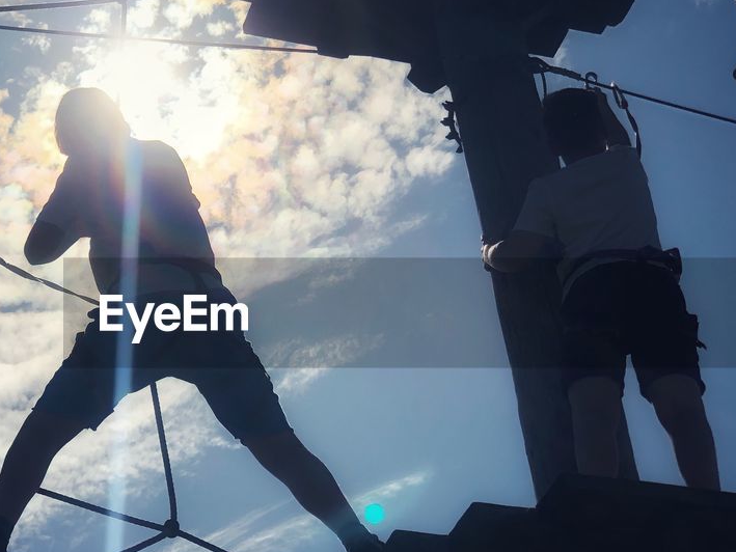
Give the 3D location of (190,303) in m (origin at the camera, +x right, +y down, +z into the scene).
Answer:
(-0.59, 0.09, 3.63)

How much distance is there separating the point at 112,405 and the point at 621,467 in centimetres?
161

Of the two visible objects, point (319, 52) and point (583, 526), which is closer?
point (583, 526)

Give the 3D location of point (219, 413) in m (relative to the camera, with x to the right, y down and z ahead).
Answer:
(-0.49, 0.46, 3.61)

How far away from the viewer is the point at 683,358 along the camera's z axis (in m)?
3.25

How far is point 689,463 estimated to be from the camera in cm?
317

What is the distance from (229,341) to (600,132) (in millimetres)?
1418

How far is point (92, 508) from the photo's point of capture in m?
3.64

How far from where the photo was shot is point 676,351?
325 cm

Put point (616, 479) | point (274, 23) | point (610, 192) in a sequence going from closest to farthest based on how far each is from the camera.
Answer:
point (616, 479)
point (610, 192)
point (274, 23)

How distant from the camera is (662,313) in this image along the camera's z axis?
3.27m

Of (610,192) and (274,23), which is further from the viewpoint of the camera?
(274,23)

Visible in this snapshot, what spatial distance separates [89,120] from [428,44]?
5.48 feet

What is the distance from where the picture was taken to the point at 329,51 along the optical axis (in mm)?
5086

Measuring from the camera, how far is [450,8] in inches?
178

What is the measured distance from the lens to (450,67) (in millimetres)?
4365

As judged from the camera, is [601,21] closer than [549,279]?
No

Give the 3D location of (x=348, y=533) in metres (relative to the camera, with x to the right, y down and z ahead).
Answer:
(-0.06, 0.80, 3.38)

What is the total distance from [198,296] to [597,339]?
1.30 metres

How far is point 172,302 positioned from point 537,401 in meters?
1.23

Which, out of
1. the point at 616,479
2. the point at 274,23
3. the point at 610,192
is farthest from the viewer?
the point at 274,23

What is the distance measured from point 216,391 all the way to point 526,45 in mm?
2123

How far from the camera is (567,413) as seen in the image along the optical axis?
11.5 feet
